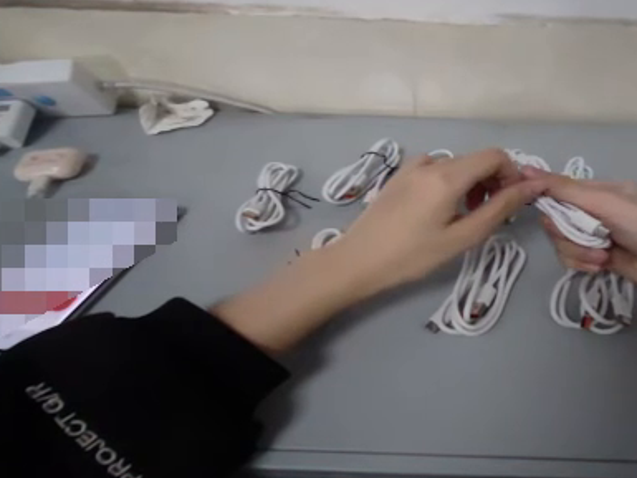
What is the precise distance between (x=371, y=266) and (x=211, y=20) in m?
0.376

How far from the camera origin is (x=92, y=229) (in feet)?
1.350

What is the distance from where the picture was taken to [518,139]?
1.553ft

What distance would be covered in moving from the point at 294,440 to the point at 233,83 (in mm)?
431

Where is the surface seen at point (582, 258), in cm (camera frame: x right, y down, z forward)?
(14.5, 1.6, 26.6)

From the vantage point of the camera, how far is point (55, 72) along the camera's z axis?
1.641 ft

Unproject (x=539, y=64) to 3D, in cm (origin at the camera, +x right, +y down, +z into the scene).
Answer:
(19.9, -21.3, 42.6)

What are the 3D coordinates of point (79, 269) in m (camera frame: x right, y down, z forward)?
(-0.150, 0.023, 0.410)

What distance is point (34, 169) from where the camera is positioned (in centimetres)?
48.0

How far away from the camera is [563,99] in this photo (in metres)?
0.450

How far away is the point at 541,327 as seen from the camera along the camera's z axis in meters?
0.285

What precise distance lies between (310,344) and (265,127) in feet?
1.036

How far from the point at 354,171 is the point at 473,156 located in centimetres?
15.8

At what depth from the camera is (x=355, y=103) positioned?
522 millimetres

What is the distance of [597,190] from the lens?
0.869 feet

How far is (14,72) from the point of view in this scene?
50.9 cm
